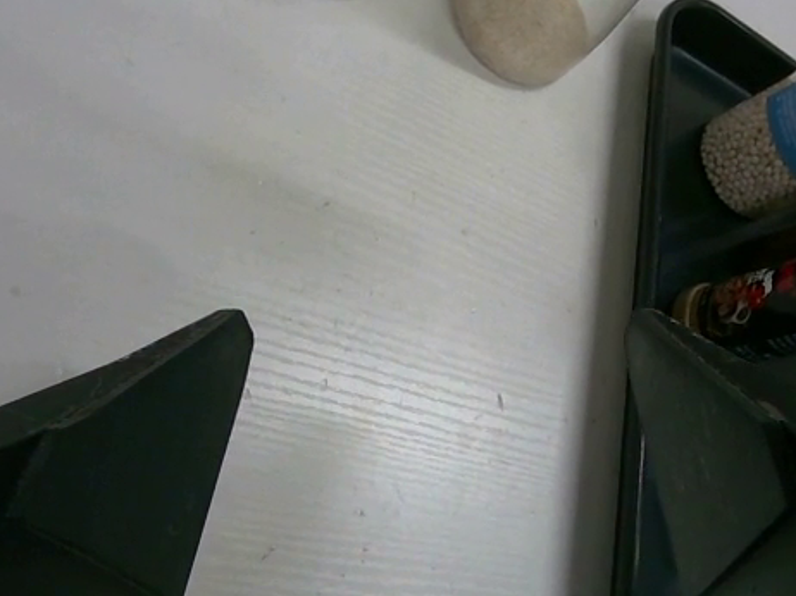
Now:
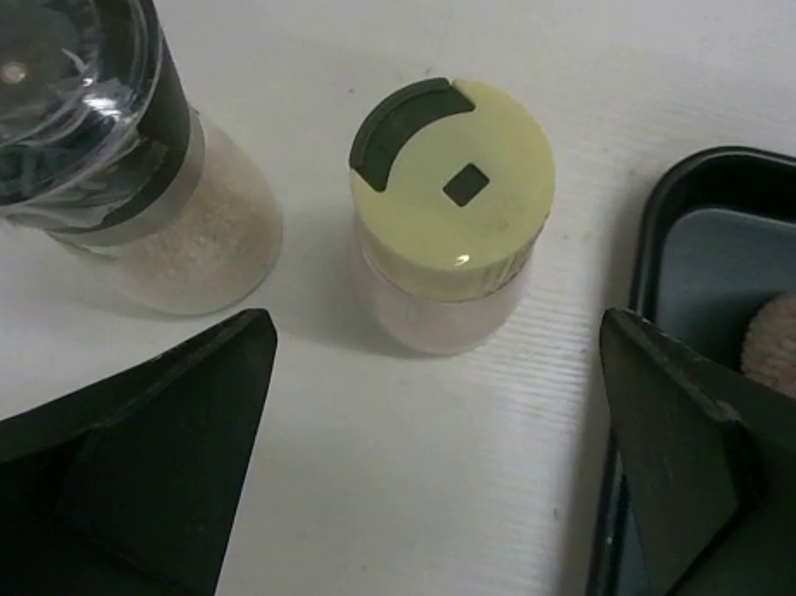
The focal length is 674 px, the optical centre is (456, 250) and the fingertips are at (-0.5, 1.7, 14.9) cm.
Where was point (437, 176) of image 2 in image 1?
out of view
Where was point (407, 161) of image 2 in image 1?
out of view
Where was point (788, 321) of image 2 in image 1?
[753, 104]
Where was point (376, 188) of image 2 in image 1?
out of view
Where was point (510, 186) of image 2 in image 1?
out of view
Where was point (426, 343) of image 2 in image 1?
[522, 62]
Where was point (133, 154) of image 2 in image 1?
out of view
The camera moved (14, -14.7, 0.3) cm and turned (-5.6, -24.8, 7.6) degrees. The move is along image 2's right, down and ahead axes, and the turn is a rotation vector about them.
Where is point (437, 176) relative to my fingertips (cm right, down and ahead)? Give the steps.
Match in image 1: out of view, so can't triangulate
Depth by eye ≈ 15.0 cm
Right of the camera = (x − centre x) × depth ÷ focal length = (437 − 456) × 15.0 ÷ 674 = -0.4 cm
Down from the camera = (y − centre y) × depth ÷ focal length = (176 − 250) × 15.0 ÷ 674 = -1.6 cm
Offset = (right, down, depth) − fingertips = (-0.4, -1.6, 15.0) − (-0.5, 1.7, 14.9) = (0.1, -3.3, 0.1) cm
If I closed now, would that point be between the fingertips? no
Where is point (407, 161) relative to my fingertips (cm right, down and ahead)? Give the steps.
Match in image 1: out of view, so can't triangulate
Depth by eye ≈ 15.1 cm
Right of the camera = (x − centre x) × depth ÷ focal length = (407 − 456) × 15.1 ÷ 674 = -1.1 cm
Down from the camera = (y − centre y) × depth ÷ focal length = (161 − 250) × 15.1 ÷ 674 = -2.0 cm
Offset = (right, down, depth) − fingertips = (-1.1, -2.0, 15.1) − (-0.5, 1.7, 14.9) = (-0.6, -3.7, 0.2) cm
If I closed now, would that point be between the fingertips? no
